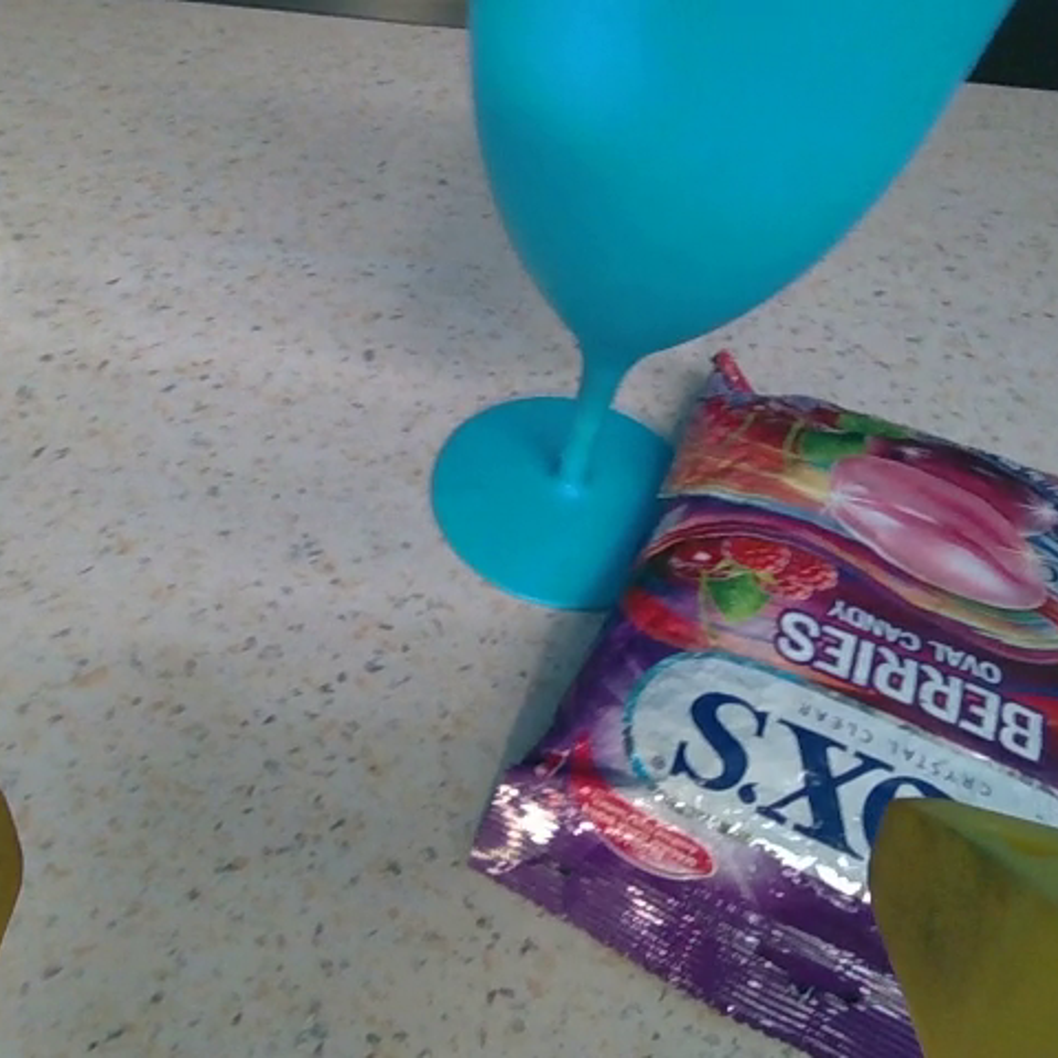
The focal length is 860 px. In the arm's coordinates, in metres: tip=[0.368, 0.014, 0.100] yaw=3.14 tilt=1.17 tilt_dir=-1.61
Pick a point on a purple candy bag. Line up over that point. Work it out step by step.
Purple candy bag: pixel (871, 662)
Going straight down, the gripper lands at: (406, 1007)
Offset right in the picture ≈ 0.092 m
Offset up in the picture ≈ 0.058 m
Picture right, in the arm's axes = (cos(yaw), sin(yaw)) = (cos(3.14), sin(3.14)) = (-1.000, 0.002)
Picture up, in the arm's axes = (-sin(yaw), cos(yaw)) = (-0.002, -1.000)
Move = offset right · picture right + offset up · picture up = 0.092 · (-1.000, 0.002) + 0.058 · (-0.002, -1.000) = (-0.092, -0.058) m
New position = tip + move = (0.368, 0.014) + (-0.092, -0.058) = (0.276, -0.044) m
Length of the move = √((-0.092)² + (-0.058)²) = 0.109 m
Already lined up (within 0.02 m)? 0.109 ≥ 0.02, so no
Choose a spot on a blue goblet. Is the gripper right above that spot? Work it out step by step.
Blue goblet: pixel (651, 199)
Going straight down, the gripper lands at: (406, 1007)
Offset right in the picture ≈ 0.029 m
Offset up in the picture ≈ 0.087 m
Picture right, in the arm's axes = (cos(yaw), sin(yaw)) = (cos(3.14), sin(3.14)) = (-1.000, 0.002)
Picture up, in the arm's axes = (-sin(yaw), cos(yaw)) = (-0.002, -1.000)
Move = offset right · picture right + offset up · picture up = 0.029 · (-1.000, 0.002) + 0.087 · (-0.002, -1.000) = (-0.029, -0.087) m
New position = tip + move = (0.368, 0.014) + (-0.029, -0.087) = (0.339, -0.073) m
Length of the move = √((-0.029)² + (-0.087)²) = 0.092 m
Lined up (within 0.02 m)? 0.092 ≥ 0.02, so no
